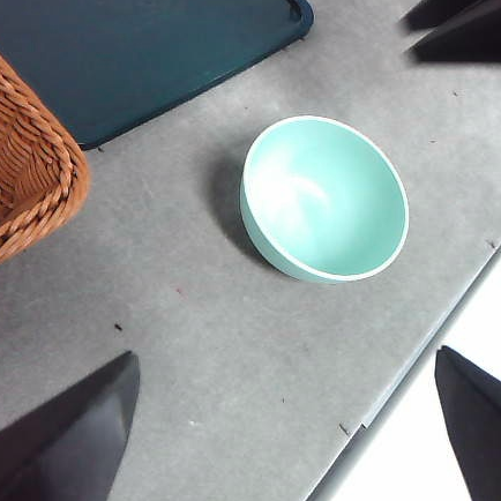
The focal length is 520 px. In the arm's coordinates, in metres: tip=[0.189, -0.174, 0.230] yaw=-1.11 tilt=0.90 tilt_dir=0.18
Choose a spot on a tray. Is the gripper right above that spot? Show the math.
Tray: at (119, 39)
Going straight down, the gripper lands at: (170, 456)
Gap right in the picture ~ -0.068 m
Gap up in the picture ~ 0.283 m
Picture right, in the arm's axes = (cos(yaw), sin(yaw)) = (cos(-1.11), sin(-1.11)) = (0.445, -0.896)
Picture up, in the arm's axes = (-sin(yaw), cos(yaw)) = (0.896, 0.445)
Move = gap right * picture right + gap up * picture up = -0.068 * (0.445, -0.896) + 0.283 * (0.896, 0.445) = (0.223, 0.187) m
New position = tip + move = (0.189, -0.174) + (0.223, 0.187) = (0.412, 0.013) m
Length of the move = sqrt(0.223**2 + 0.187**2) = 0.291 m
Lined up (within 0.02 m)? 0.291 >= 0.02, so no
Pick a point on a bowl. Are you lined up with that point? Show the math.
Bowl: at (324, 197)
Going straight down, the gripper lands at: (170, 456)
Gap right in the picture ~ 0.101 m
Gap up in the picture ~ 0.191 m
Picture right, in the arm's axes = (cos(yaw), sin(yaw)) = (cos(-1.11), sin(-1.11)) = (0.445, -0.896)
Picture up, in the arm's axes = (-sin(yaw), cos(yaw)) = (0.896, 0.445)
Move = gap right * picture right + gap up * picture up = 0.101 * (0.445, -0.896) + 0.191 * (0.896, 0.445) = (0.216, -0.006) m
New position = tip + move = (0.189, -0.174) + (0.216, -0.006) = (0.405, -0.180) m
Length of the move = sqrt(0.216**2 + (-0.006)**2) = 0.216 m
Lined up (within 0.02 m)? 0.216 >= 0.02, so no
